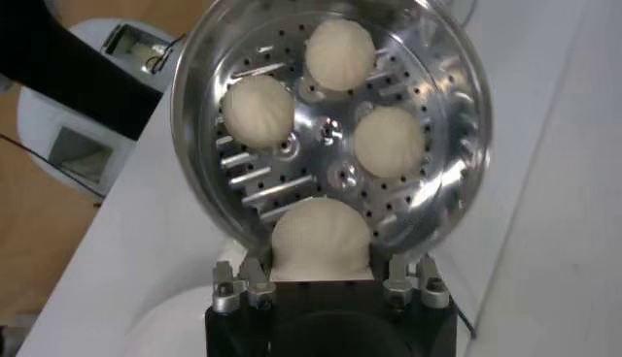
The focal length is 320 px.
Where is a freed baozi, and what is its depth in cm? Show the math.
Position in the image: (258, 102)
Edge pixels: (258, 76), (258, 147)
Size in the image = 147 − 76 = 71 px
Real size ≈ 6.8 cm
Depth = focal length × real size ÷ size in the image = 320 × 6.8 ÷ 71 = 30.6 cm
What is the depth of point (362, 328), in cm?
12.1
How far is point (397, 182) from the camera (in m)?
0.34
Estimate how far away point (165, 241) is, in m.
0.47
